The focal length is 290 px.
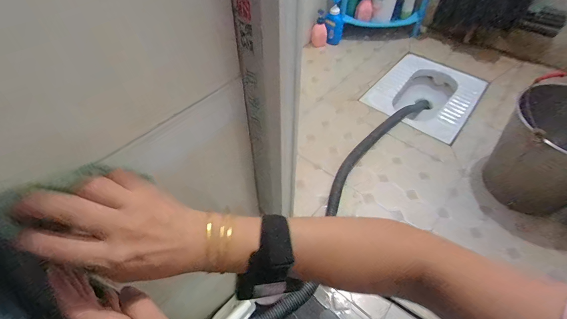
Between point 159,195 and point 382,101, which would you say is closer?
point 159,195

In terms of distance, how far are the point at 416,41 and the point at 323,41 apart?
55.3 centimetres

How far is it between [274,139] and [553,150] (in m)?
0.825

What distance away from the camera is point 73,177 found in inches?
8.53

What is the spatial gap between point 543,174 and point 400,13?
103.7cm

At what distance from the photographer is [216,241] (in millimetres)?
256

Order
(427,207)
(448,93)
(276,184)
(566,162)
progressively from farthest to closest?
(448,93)
(427,207)
(566,162)
(276,184)

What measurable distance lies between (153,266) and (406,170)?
988 millimetres

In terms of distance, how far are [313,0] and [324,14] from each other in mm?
84

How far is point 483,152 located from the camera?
1.225 m

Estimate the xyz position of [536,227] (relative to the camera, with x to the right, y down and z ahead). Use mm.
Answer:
(818, 219, 937)

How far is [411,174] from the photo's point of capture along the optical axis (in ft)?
3.399

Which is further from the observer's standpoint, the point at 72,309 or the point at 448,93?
the point at 448,93

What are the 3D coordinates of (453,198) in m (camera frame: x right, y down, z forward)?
(0.571, 0.129, 0.972)

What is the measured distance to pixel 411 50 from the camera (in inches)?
61.75

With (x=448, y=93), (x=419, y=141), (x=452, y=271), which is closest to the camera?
(x=452, y=271)

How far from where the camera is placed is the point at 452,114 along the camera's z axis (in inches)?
51.27

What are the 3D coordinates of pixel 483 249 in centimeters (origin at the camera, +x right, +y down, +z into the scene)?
(60.0, 27.0, 86.8)

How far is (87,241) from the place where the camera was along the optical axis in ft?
0.644

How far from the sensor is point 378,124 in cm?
120.6

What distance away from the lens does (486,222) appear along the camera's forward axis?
0.910m

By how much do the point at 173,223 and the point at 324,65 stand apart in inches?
51.94

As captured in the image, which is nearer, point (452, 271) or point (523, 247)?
point (452, 271)
